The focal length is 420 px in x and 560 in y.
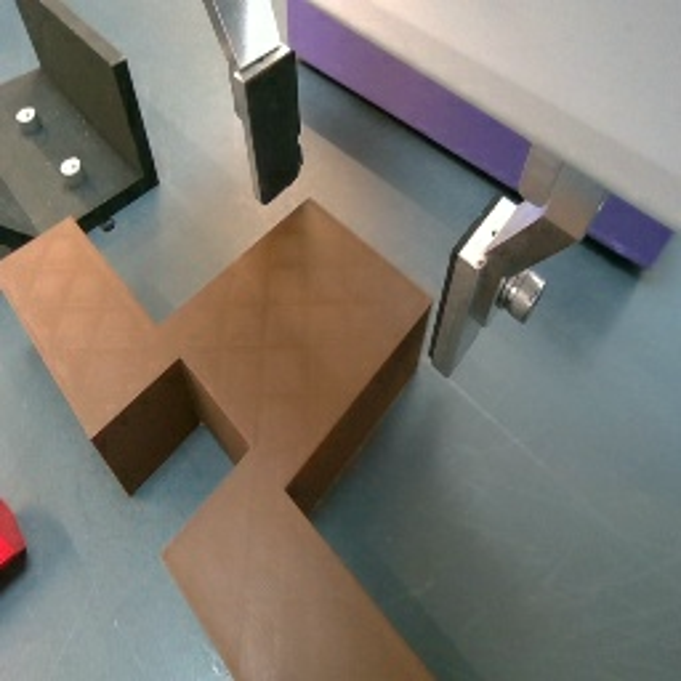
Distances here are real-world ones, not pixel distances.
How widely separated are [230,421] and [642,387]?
158mm

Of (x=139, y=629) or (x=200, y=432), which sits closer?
(x=139, y=629)

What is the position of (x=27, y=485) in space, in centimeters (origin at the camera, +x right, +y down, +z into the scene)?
(-10.3, 3.7, 13.9)

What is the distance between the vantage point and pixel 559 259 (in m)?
0.195

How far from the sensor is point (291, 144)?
174 mm

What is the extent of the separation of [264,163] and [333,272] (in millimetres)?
48

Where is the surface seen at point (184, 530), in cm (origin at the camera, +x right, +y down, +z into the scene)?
(-3.7, 3.6, 10.3)

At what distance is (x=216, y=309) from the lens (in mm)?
137

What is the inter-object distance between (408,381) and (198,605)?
0.315ft

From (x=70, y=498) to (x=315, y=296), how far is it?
0.096m

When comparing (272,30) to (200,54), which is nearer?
(272,30)

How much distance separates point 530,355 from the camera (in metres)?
0.169

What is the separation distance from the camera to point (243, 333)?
132 mm

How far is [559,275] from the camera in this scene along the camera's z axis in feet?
0.624

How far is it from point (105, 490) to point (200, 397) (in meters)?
0.043

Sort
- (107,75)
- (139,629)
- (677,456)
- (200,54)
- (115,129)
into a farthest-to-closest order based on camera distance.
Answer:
(200,54), (115,129), (107,75), (677,456), (139,629)

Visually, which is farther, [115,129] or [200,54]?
[200,54]

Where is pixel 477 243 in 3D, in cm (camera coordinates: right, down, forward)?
(3.9, -2.0, 11.1)

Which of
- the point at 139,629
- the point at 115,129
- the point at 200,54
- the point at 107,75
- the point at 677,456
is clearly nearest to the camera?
the point at 139,629

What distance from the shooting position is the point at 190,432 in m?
0.149

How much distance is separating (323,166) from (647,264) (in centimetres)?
15.8

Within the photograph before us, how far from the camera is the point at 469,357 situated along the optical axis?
16.7cm

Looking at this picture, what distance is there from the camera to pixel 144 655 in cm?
11.7
